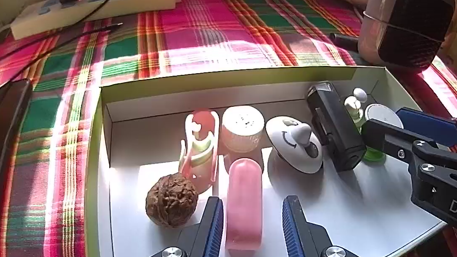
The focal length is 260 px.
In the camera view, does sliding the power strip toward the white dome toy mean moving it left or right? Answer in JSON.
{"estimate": "right"}
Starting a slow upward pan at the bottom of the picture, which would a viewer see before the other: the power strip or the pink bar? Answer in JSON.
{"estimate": "the pink bar"}
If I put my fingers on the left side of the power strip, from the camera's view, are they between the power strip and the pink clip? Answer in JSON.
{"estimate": "no"}
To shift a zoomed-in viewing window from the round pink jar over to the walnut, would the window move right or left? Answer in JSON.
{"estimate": "left"}
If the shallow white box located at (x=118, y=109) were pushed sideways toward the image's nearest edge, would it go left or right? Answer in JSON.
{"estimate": "left"}
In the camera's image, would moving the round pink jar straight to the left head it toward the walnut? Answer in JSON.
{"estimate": "yes"}
